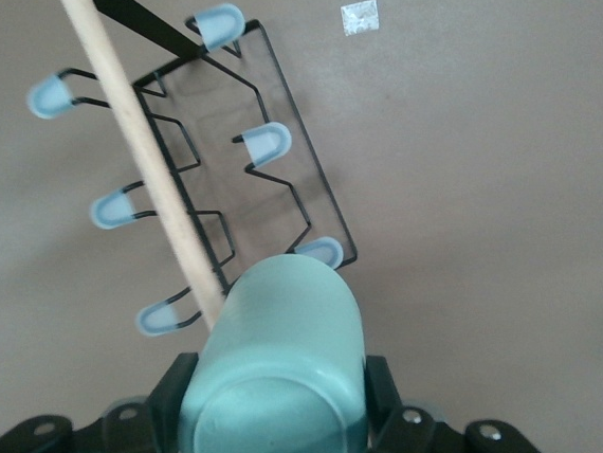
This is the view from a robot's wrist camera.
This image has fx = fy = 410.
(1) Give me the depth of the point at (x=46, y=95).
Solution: 23.2 cm
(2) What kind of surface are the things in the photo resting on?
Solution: They are on a plain, smooth grey-beige surface.
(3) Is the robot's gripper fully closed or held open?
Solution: Held open, around a cup
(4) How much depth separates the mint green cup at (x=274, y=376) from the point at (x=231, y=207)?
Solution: 27.3 cm
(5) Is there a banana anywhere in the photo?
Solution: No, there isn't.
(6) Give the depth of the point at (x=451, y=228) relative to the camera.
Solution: 36.1 cm
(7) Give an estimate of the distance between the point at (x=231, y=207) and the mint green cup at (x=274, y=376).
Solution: 28.5 cm
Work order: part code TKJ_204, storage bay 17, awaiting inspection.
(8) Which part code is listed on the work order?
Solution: TKJ_204
